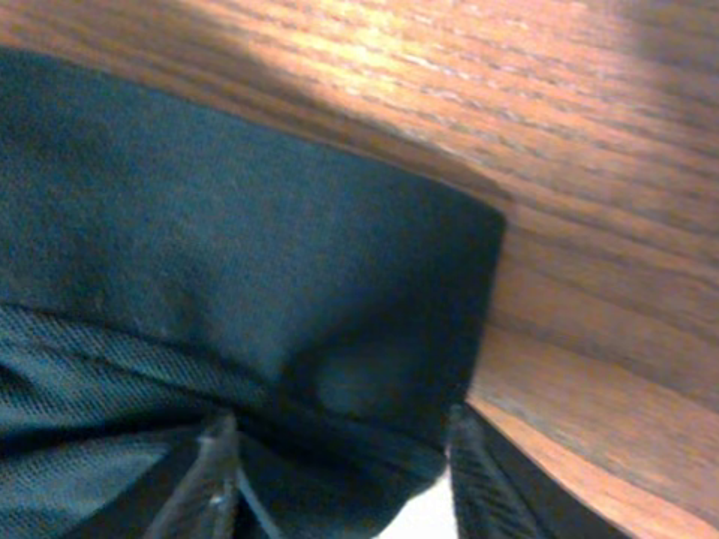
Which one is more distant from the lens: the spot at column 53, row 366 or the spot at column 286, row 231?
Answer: That's the spot at column 286, row 231.
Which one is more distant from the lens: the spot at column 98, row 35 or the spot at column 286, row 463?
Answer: That's the spot at column 98, row 35.
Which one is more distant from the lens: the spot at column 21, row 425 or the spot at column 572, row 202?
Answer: That's the spot at column 572, row 202.
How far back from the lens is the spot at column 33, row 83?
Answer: The camera is 4.7 in from the spot at column 33, row 83.
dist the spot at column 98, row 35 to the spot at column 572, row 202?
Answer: About 6.1 in.
